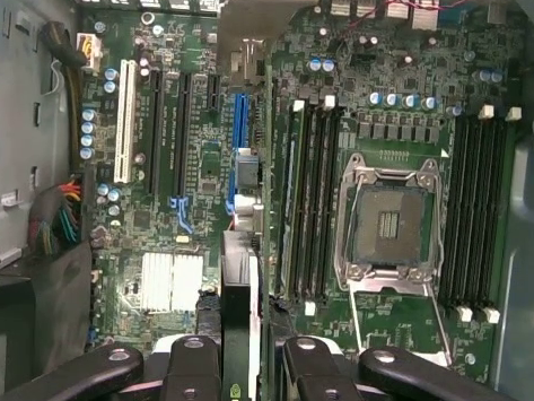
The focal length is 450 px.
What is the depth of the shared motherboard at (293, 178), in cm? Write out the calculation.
Actual size: about 30.8 cm
Endpoints: (93, 163), (506, 194)
Apparent size = sqrt((506 - 93)^2 + (194 - 163)^2) = 414 px
Depth = focal length * actual size / apparent size = 450 * 30.8 / 414 = 33.5 cm
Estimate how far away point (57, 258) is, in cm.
25.0
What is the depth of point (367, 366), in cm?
9.6
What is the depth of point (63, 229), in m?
0.296
